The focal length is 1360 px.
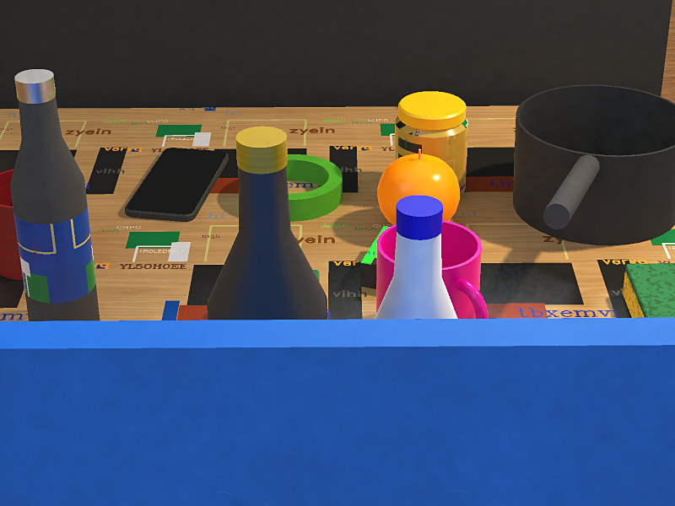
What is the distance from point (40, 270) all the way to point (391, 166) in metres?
0.359

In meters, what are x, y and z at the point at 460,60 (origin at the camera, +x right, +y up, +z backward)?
(0.143, 0.224, -1.582)

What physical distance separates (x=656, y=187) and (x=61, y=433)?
2.759ft

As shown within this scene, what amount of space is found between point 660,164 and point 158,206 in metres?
0.488

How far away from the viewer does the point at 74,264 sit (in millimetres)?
1126

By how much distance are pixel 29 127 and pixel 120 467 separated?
566 mm

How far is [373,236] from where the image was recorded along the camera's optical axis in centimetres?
131.4

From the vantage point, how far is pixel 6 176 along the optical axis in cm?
127.3

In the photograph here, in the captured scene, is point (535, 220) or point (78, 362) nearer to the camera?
point (78, 362)

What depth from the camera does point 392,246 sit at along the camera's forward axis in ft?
3.789

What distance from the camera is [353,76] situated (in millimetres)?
1592

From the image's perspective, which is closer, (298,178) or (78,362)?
(78,362)

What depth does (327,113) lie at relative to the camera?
5.144 feet

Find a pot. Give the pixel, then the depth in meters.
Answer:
(618, 182), 1.261 meters

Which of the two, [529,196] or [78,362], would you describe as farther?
[529,196]

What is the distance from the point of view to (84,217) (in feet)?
3.677

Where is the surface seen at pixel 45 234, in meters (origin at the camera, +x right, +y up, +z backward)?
(-0.236, 0.015, -1.103)

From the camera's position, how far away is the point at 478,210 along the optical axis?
4.461ft
